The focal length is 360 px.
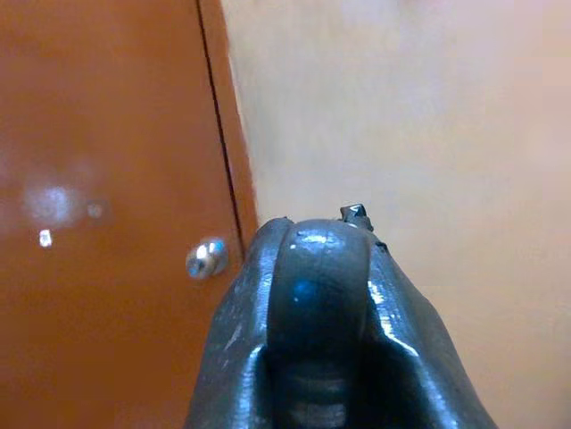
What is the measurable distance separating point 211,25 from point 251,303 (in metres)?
0.620

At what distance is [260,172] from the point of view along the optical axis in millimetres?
610

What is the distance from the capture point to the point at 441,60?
1.623 feet

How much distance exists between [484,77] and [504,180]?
0.141m

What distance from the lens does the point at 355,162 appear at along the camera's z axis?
0.542m

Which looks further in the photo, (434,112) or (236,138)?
(236,138)

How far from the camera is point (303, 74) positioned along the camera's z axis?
561 millimetres

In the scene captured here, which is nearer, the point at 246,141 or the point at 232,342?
the point at 232,342

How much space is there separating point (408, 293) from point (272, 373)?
0.093 ft

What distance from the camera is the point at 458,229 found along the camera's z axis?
51.3 centimetres

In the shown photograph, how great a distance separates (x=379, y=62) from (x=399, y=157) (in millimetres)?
139

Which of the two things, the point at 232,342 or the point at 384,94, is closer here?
the point at 232,342

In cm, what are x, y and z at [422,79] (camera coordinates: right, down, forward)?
(18.6, -18.0, 50.4)

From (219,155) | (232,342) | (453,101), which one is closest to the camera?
(232,342)

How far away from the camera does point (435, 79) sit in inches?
19.67

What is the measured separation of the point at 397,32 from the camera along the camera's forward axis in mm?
512

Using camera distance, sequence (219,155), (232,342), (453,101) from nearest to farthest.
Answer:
(232,342) < (453,101) < (219,155)

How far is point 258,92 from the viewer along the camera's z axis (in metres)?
0.593

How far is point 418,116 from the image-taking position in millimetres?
509

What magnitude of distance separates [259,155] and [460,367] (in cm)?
56.4

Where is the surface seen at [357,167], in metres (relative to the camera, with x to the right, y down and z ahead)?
(0.103, -0.062, 0.541)

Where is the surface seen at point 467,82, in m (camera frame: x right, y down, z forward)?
(0.242, -0.170, 0.489)

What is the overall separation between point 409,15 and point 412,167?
213 mm
